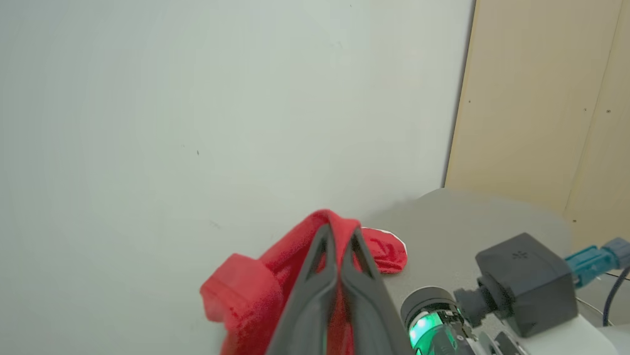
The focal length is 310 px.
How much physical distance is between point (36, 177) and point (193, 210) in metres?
0.25

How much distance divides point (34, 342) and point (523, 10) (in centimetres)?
147.2

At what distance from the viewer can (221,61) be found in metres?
0.63

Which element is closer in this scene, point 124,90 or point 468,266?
point 124,90

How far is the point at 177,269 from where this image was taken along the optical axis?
2.071ft

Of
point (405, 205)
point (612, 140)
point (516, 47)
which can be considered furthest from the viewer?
point (405, 205)

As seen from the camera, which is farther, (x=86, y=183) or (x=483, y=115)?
(x=483, y=115)

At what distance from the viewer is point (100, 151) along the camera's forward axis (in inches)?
20.01

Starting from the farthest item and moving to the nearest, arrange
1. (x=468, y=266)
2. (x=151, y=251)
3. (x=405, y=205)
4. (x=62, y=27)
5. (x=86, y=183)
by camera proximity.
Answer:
1. (x=405, y=205)
2. (x=468, y=266)
3. (x=151, y=251)
4. (x=86, y=183)
5. (x=62, y=27)

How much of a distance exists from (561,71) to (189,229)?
3.698 ft

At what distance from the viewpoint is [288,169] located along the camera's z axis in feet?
2.65

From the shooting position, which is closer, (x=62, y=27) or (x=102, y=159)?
(x=62, y=27)

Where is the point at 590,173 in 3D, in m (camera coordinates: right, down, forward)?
(0.822, -0.017, 0.853)

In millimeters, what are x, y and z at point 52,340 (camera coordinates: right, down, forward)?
(-438, 269, 486)

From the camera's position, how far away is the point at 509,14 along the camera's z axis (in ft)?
3.31

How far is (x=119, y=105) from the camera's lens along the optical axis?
1.704ft

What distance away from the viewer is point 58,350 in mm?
493

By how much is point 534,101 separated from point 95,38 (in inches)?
44.82

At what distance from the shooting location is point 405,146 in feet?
4.01

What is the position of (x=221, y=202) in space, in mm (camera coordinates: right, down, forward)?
(-205, 55, 682)

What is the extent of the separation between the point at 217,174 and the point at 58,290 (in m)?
0.33

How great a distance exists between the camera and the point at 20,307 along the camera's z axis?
452mm

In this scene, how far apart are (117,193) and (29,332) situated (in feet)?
0.84
